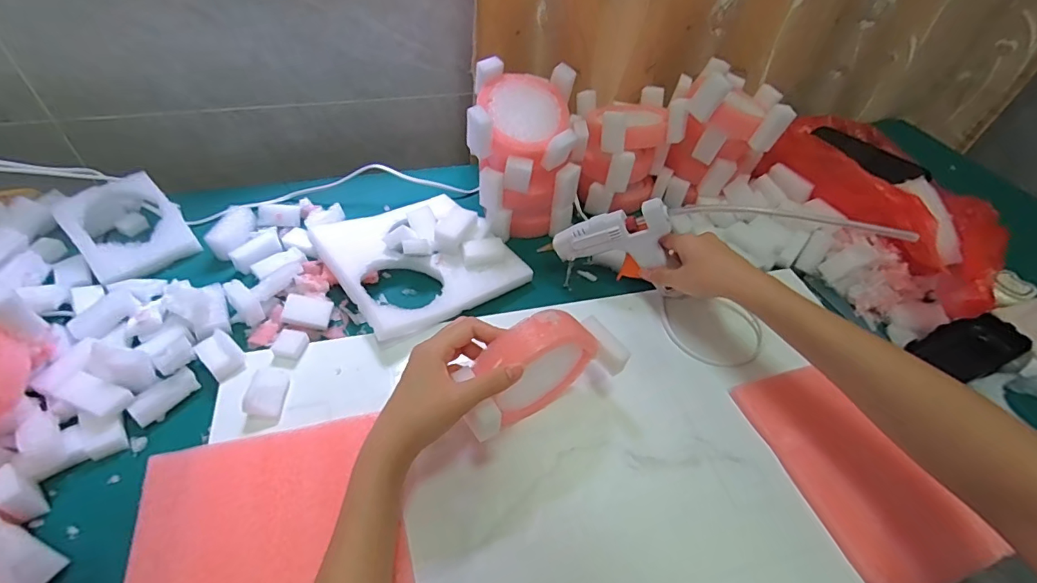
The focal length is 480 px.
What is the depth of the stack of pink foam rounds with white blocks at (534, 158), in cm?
54.0
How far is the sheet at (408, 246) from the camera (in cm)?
52.2
